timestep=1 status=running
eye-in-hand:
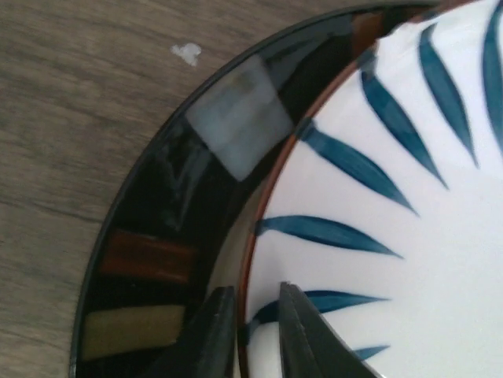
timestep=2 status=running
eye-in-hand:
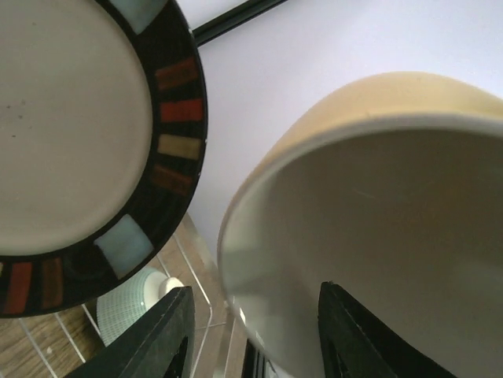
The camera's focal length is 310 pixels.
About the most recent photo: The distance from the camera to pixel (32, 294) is 172 millimeters.
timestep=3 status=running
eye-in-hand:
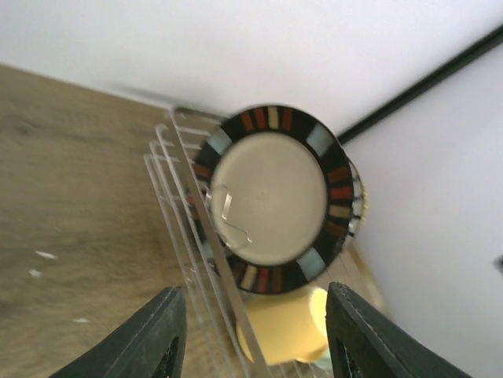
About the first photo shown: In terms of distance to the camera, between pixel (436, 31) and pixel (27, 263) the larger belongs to pixel (436, 31).
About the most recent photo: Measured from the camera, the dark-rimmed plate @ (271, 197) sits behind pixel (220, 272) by 63 millimeters.
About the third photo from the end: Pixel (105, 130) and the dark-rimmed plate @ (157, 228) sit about 39 millimeters from each other.
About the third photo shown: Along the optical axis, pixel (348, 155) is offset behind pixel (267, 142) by 540 millimeters.
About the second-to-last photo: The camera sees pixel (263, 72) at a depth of 724 millimeters.
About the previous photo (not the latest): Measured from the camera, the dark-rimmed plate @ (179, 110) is 168 millimeters away.
